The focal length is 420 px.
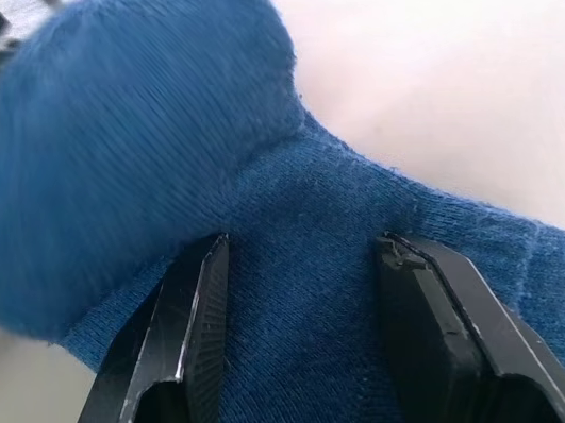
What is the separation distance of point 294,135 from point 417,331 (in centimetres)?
5.2

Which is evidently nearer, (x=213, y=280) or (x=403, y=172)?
(x=213, y=280)

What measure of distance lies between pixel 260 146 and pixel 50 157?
0.142ft

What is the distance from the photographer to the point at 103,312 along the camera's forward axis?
0.087 meters

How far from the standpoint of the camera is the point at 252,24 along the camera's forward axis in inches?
3.46

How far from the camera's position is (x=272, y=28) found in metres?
0.091

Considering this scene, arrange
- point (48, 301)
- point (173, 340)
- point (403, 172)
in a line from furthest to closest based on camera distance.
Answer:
point (403, 172) → point (48, 301) → point (173, 340)

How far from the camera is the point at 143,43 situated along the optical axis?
7.9 centimetres

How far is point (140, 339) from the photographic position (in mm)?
63

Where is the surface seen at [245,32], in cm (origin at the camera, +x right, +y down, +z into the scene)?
(-0.8, -3.8, 8.7)

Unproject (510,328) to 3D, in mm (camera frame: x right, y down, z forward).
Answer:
(34, 17, 63)

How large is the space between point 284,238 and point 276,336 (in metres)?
0.021

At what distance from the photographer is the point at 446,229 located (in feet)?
0.315

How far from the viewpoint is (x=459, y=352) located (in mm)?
61

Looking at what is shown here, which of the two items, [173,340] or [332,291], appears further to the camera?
[332,291]

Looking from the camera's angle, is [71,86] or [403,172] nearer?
[71,86]

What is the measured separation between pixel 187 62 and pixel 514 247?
8.0 centimetres

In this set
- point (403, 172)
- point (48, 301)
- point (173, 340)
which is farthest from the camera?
point (403, 172)

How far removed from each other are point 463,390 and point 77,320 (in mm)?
74

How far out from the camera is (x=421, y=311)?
71mm

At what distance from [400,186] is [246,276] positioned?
0.041 meters

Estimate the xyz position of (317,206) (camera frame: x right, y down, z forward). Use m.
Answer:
(0.008, -0.001, 0.097)

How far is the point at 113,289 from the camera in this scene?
8.8 centimetres
